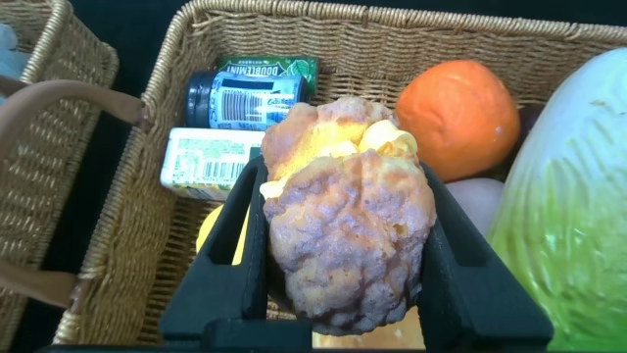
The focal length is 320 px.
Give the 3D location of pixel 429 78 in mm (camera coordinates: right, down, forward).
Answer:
(71, -60, 189)

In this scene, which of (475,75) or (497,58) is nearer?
(475,75)

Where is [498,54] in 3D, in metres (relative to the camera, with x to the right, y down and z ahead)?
(0.133, -0.089, 0.225)

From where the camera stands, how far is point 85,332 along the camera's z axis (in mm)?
165

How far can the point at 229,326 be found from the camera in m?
0.063

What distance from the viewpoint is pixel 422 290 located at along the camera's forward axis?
8.7cm

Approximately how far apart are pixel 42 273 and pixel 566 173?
23.6 cm

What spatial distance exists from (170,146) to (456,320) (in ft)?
0.627

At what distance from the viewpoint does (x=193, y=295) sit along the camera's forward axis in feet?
0.227

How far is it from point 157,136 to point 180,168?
0.025 metres

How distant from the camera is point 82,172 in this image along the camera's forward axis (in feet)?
0.837

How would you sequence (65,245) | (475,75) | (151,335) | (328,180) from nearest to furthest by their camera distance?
1. (328,180)
2. (475,75)
3. (151,335)
4. (65,245)

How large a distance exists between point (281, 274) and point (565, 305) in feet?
0.348

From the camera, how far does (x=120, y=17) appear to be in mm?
306

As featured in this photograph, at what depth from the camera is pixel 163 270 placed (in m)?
0.223

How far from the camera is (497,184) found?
0.185 metres

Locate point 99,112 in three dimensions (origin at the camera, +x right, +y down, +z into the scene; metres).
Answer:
(-0.182, -0.058, 0.271)

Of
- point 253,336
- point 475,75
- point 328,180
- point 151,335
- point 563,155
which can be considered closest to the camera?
point 253,336

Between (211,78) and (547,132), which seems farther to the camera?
(211,78)

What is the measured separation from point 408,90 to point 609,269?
5.27 inches

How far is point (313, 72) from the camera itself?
0.237 meters

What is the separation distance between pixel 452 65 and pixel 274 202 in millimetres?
156

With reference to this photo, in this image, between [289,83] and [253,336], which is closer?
[253,336]
